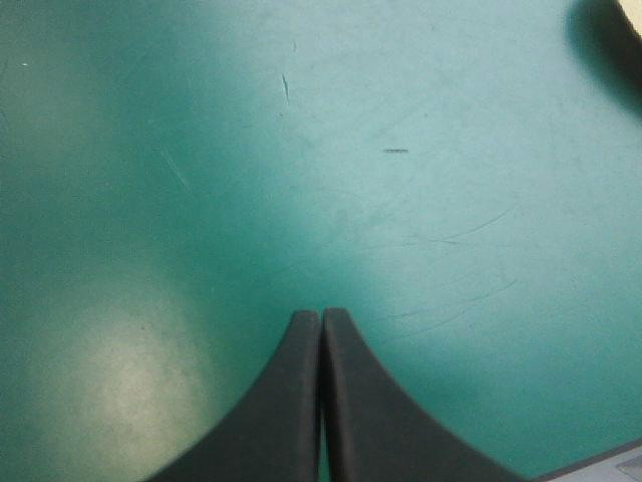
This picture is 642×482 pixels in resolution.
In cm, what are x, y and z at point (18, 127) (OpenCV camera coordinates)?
(-11.7, -3.5, 19.6)

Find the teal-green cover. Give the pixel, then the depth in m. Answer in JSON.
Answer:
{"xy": [301, 152], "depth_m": 0.192}

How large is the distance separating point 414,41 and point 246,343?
133mm

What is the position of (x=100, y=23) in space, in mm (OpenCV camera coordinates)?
(-86, -77, 200)

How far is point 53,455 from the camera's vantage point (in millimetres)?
182

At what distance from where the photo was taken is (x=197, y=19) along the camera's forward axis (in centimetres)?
19.9

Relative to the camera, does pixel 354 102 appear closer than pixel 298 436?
No

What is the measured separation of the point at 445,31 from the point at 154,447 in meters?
0.191

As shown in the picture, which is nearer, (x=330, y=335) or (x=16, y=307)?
(x=330, y=335)

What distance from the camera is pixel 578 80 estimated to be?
19.1 centimetres

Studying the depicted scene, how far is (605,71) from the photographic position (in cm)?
19.1

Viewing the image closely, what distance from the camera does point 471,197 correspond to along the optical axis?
7.38 inches

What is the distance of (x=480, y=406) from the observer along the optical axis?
0.587ft

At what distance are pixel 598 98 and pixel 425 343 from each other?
0.372 ft

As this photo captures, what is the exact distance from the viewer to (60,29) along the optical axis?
20.0 centimetres

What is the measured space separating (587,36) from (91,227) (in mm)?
204

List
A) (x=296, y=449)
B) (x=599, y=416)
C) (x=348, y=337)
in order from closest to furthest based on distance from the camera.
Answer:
1. (x=296, y=449)
2. (x=348, y=337)
3. (x=599, y=416)

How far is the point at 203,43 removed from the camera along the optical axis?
0.198 m
